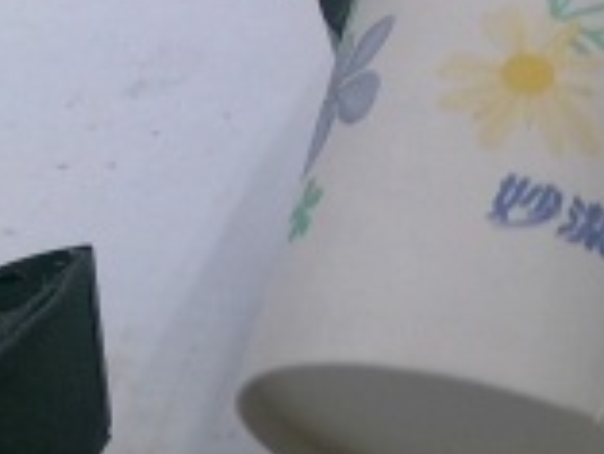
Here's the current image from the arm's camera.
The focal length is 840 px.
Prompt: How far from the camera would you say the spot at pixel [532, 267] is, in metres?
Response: 0.097

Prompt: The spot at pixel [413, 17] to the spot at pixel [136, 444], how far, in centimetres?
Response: 17.3

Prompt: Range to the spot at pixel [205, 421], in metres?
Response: 0.256

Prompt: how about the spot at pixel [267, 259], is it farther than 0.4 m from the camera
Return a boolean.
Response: False

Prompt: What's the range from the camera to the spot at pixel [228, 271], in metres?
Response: 0.306

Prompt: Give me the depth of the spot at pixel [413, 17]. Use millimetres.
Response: 119

